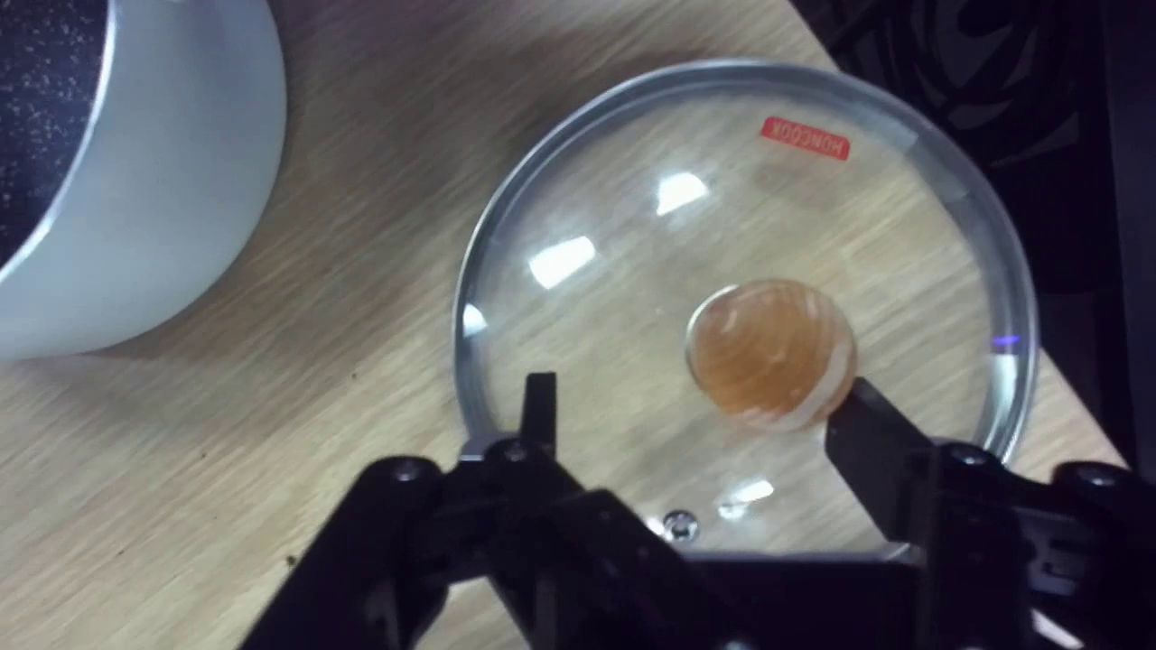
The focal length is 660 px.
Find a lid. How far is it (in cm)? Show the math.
Position in the image: (744, 246)
Endpoints: (458, 292), (1035, 318)
Apparent size = √((1035 - 458)² + (318 - 292)²) = 578 px
Physical size ≈ 17.6 cm
Distance from the camera = focal length × physical size / apparent size = 660 × 17.6 / 578 = 20.1 cm
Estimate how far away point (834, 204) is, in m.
0.204
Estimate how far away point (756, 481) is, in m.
0.209
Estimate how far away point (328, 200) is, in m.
0.214
